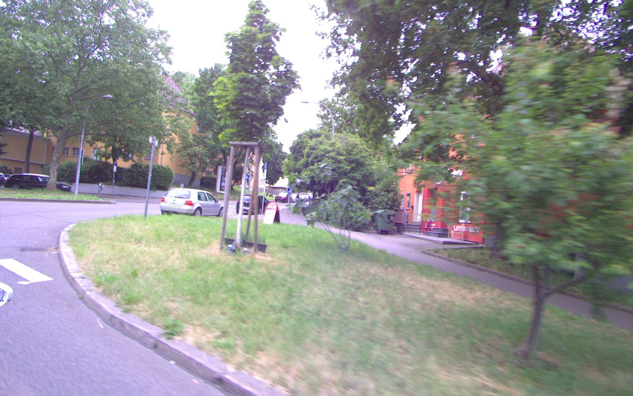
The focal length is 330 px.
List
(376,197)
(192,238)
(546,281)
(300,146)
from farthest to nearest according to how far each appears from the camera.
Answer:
(300,146) → (376,197) → (192,238) → (546,281)

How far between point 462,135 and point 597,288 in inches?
71.9

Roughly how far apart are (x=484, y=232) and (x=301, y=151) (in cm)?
2276

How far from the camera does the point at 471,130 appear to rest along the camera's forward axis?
2.96 m

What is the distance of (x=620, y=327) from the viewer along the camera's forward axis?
18.9 feet

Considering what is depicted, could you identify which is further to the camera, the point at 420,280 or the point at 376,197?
the point at 376,197

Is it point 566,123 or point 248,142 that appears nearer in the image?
point 566,123

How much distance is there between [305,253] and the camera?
7816mm

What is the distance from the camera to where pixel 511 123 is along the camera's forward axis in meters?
2.49

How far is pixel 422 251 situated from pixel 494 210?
969cm

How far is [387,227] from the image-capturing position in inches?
765

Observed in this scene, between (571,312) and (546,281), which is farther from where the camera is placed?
(571,312)

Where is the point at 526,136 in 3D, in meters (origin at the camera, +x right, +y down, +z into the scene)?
(1.54, -0.50, 2.41)

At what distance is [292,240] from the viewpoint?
9.12 m

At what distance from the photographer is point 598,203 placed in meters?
2.88

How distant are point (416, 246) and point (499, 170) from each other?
37.1 feet

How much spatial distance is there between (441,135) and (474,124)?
77 centimetres

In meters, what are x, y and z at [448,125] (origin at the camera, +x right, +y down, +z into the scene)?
(1.29, -0.76, 3.20)

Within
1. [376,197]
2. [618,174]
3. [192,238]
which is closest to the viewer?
[618,174]

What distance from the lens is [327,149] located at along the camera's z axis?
2037 centimetres

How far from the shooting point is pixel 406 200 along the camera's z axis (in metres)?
26.3

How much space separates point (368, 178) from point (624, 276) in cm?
1861

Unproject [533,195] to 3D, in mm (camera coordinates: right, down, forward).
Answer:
(1697, -83, 2561)
